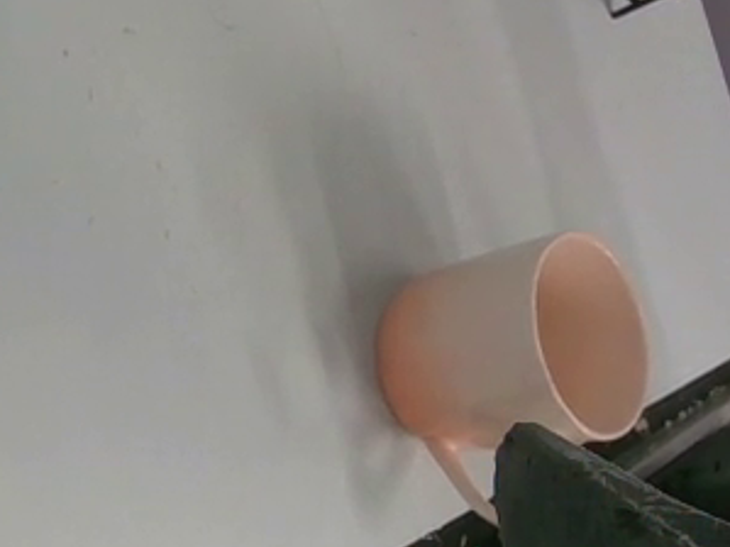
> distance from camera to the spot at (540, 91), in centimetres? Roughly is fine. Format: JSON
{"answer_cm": 64}
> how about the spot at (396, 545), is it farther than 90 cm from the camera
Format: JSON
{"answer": false}
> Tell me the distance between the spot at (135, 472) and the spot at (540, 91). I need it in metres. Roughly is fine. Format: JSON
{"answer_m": 0.37}
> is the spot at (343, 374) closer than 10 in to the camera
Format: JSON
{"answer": false}
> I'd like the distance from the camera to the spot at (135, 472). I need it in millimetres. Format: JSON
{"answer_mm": 375}
